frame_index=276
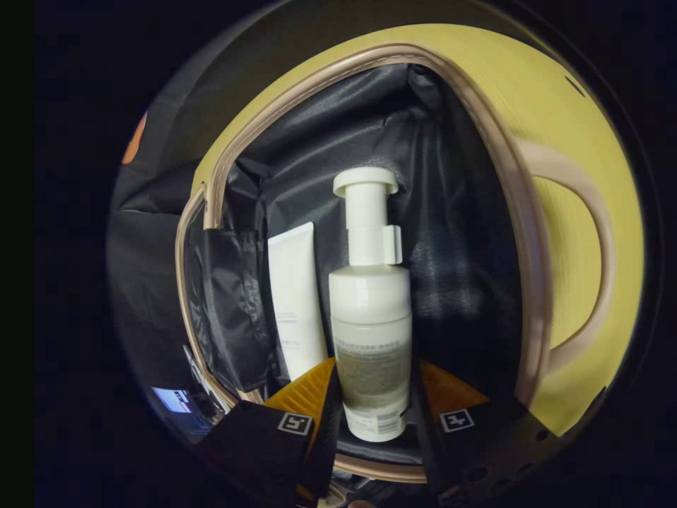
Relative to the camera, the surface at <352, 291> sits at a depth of 4.0 inches.
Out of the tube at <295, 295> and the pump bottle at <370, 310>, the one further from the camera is the tube.
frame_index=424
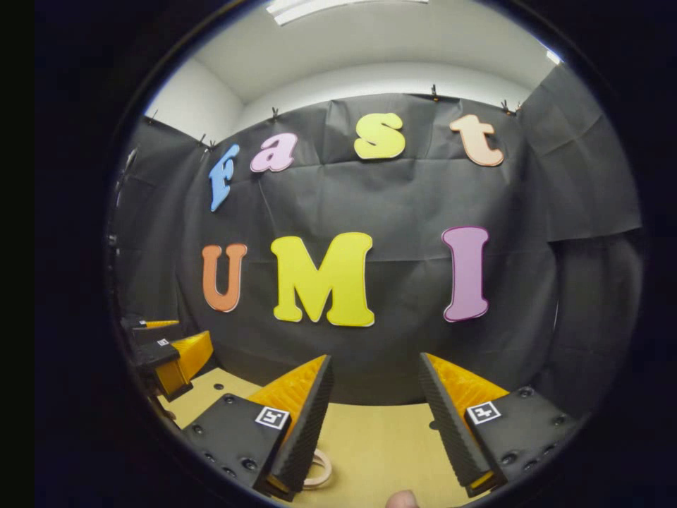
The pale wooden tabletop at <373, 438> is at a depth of 18.5 inches.
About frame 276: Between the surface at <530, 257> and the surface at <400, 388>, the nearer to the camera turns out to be the surface at <530, 257>.
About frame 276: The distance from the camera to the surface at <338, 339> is 4.3 inches.
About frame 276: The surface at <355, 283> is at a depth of 4.0 inches.
